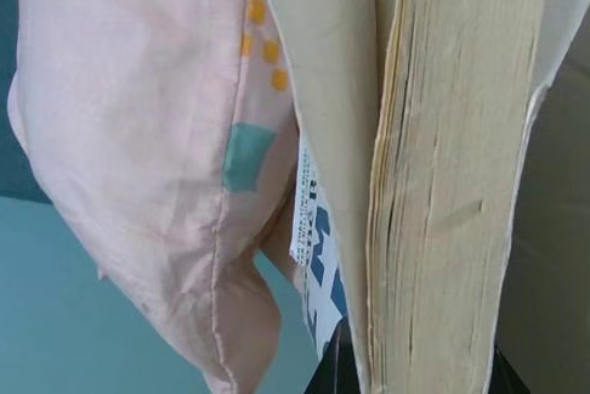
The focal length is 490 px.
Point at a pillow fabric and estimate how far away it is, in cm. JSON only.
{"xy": [153, 120], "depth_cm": 25.4}
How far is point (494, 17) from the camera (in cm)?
6.1
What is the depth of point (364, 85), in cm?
6.6
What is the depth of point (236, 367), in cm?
32.9
